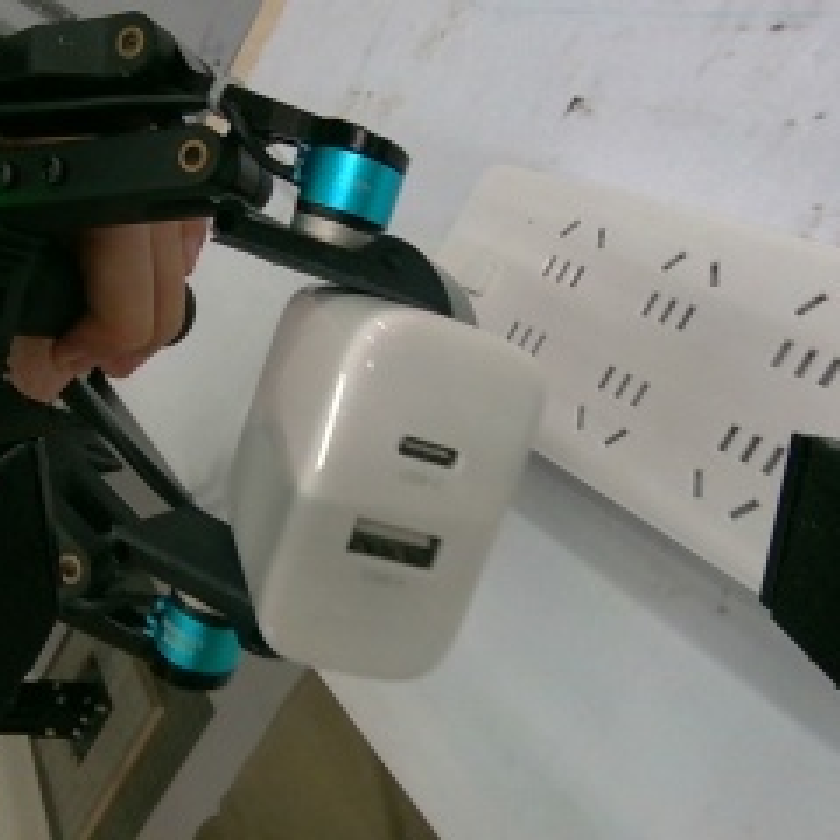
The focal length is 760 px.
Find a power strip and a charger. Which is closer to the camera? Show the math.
Power strip: pixel (782, 369), depth: about 19.4 cm
Charger: pixel (376, 477), depth: about 7.5 cm
Compare the depths: 7.5 < 19.4
Closer: charger
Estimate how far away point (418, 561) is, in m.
0.078
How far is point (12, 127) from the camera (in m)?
0.117
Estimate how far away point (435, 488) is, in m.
0.076
